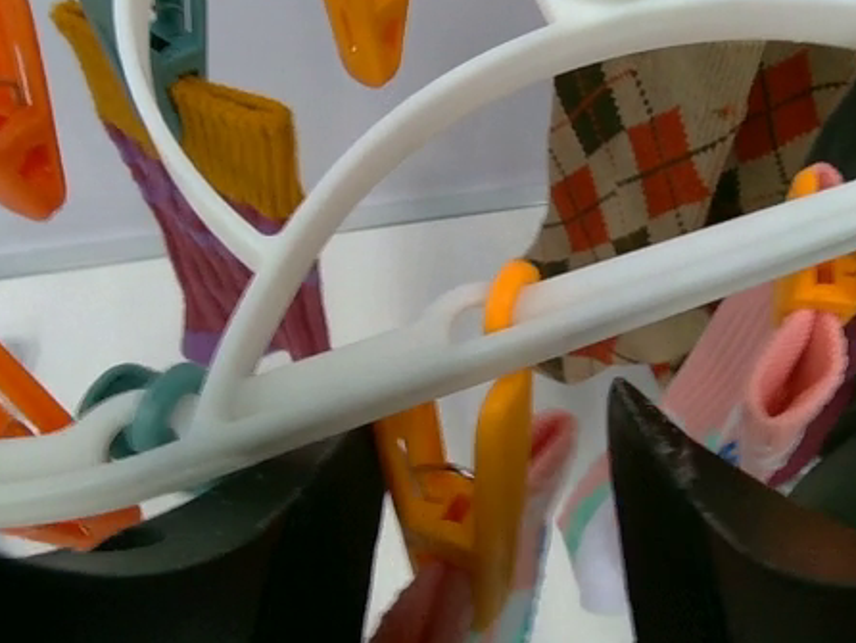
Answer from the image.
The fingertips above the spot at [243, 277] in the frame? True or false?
false
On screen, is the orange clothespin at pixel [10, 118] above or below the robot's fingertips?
above
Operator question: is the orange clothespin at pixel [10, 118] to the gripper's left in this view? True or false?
true
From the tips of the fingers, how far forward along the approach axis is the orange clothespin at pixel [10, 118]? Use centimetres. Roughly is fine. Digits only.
5
